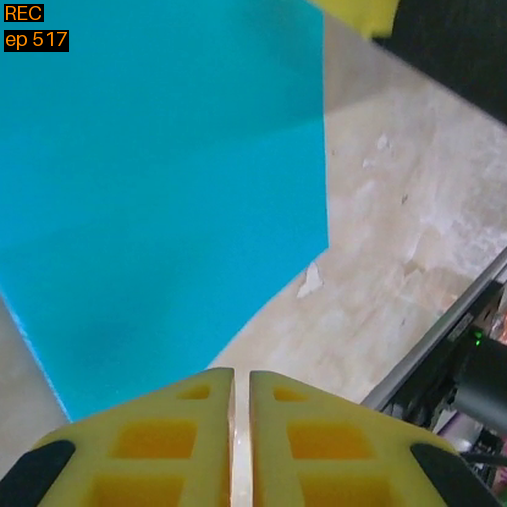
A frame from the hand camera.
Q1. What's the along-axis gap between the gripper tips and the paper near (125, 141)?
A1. Approximately 2.0 cm

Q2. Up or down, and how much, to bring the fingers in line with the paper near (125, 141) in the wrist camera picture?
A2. Up 4.5 cm

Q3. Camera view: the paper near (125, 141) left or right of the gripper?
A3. Left

